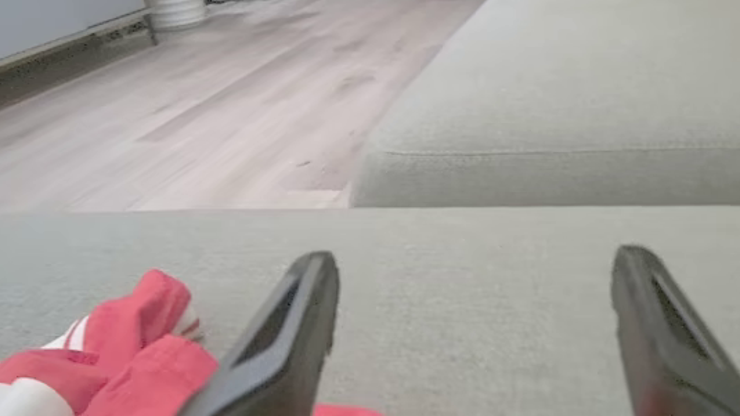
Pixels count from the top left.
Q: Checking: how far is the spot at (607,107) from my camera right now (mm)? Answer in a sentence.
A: Measured from the camera, the spot at (607,107) is 631 mm away.
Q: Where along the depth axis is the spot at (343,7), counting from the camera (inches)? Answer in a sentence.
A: The distance between the lens and the spot at (343,7) is 140.5 in.
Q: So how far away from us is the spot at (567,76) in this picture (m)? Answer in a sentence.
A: The distance from the camera to the spot at (567,76) is 0.697 m.
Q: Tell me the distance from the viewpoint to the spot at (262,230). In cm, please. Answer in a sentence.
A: Measured from the camera, the spot at (262,230) is 46.2 cm away.
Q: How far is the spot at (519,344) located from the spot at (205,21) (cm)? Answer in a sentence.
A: Between the spot at (519,344) and the spot at (205,21), the distance is 365.9 cm.
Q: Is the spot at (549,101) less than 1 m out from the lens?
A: yep
